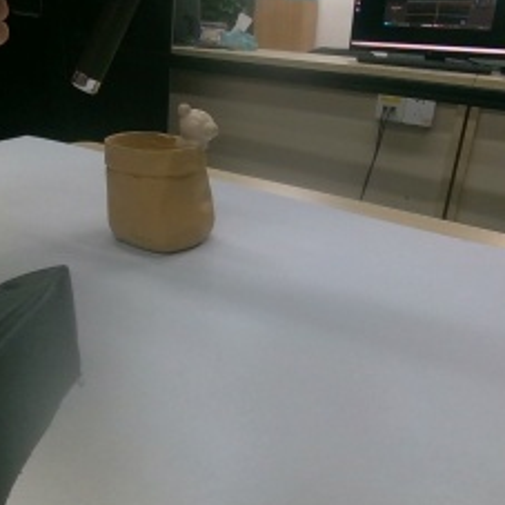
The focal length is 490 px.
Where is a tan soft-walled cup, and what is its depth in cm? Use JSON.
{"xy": [161, 208], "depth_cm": 35.4}
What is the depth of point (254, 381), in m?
0.243
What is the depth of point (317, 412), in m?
0.225
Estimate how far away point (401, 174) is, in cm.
150.9
